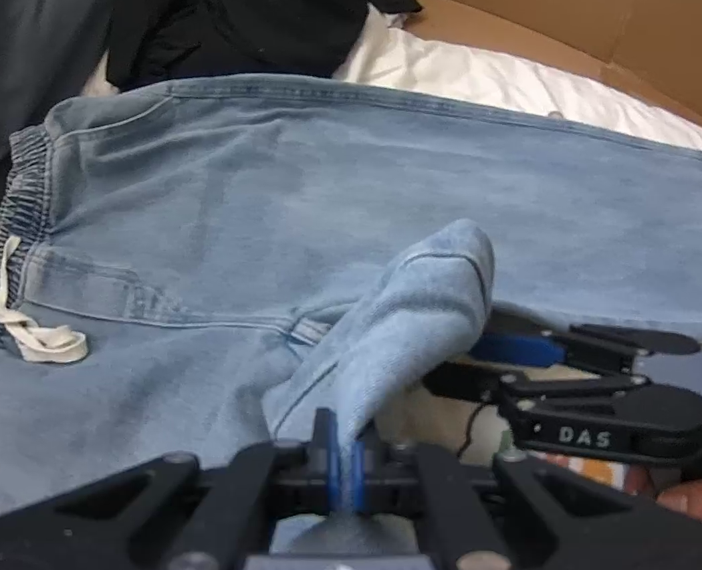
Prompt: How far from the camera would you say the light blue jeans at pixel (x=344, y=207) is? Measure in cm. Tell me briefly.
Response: Approximately 36.7 centimetres.

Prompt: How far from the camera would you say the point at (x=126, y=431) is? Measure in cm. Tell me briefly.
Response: Approximately 30.7 centimetres.

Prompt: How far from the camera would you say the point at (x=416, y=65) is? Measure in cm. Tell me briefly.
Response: Approximately 48.3 centimetres.

